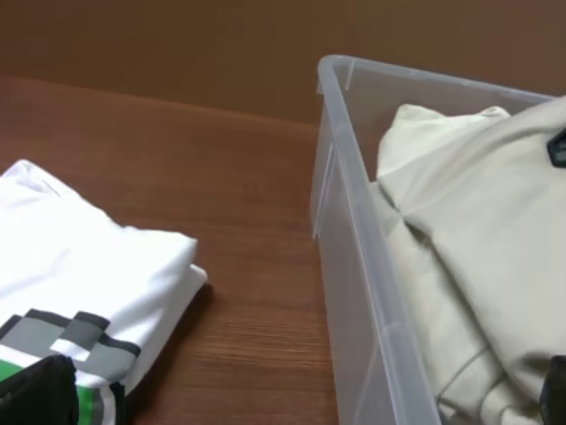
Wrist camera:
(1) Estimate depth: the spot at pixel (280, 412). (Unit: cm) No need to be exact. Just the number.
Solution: 27
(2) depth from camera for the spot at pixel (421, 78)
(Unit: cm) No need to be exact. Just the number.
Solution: 41
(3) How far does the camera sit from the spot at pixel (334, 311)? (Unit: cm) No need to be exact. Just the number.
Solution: 31
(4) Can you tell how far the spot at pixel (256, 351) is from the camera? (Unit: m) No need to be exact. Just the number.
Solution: 0.31
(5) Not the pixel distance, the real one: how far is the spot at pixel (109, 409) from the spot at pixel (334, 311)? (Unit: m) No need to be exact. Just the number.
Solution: 0.14
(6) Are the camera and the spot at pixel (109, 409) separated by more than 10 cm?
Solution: yes
